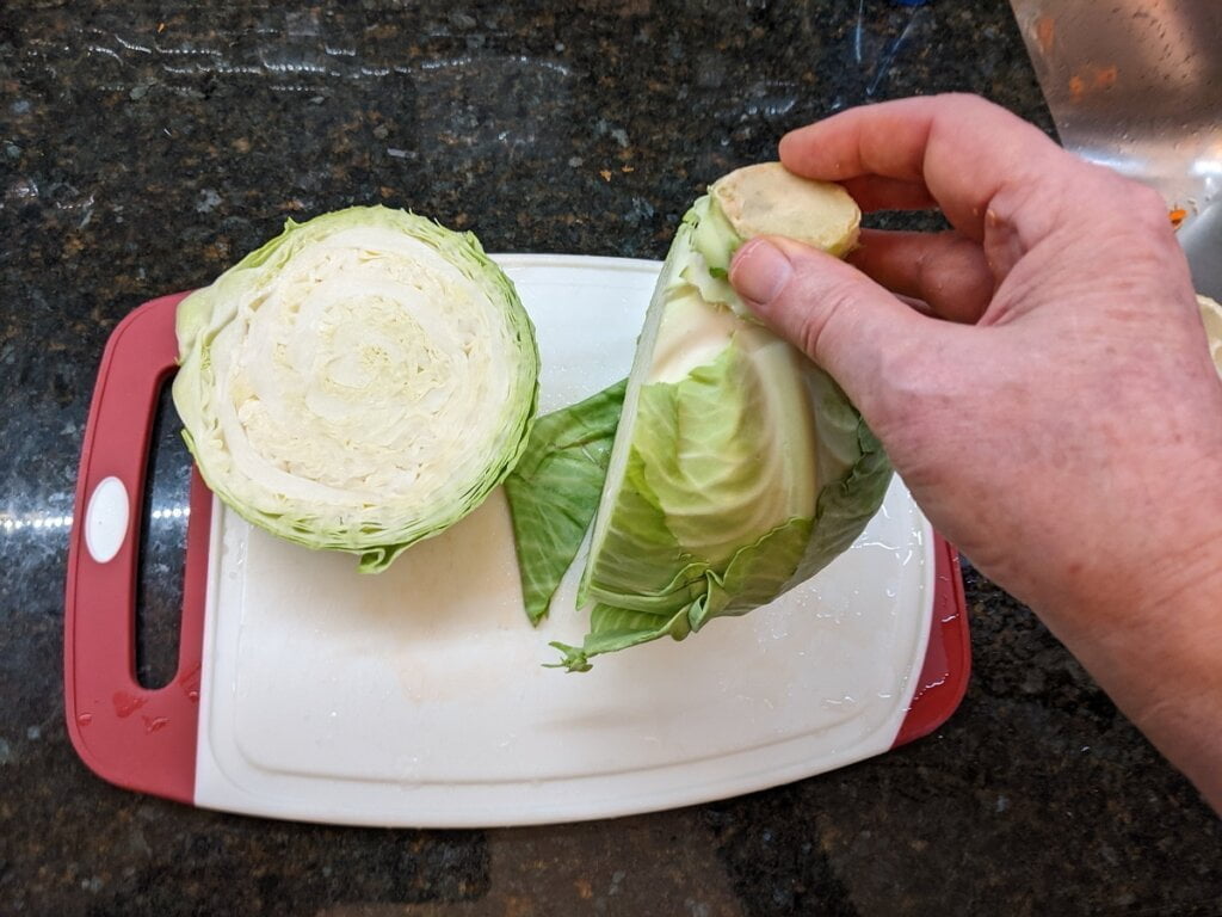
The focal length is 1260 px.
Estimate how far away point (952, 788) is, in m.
0.473
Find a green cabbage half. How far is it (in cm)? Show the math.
Position in the image: (724, 438)
Endpoints: (677, 635), (787, 173)
Size in pixels = sqrt((787 - 677)^2 + (635 - 173)^2) = 475 px
True size: about 15.0 cm
Depth = focal length * true size / size in pixels = 1260 * 15.0 / 475 = 39.8 cm
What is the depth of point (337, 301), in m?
0.451
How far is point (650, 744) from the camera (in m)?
0.451
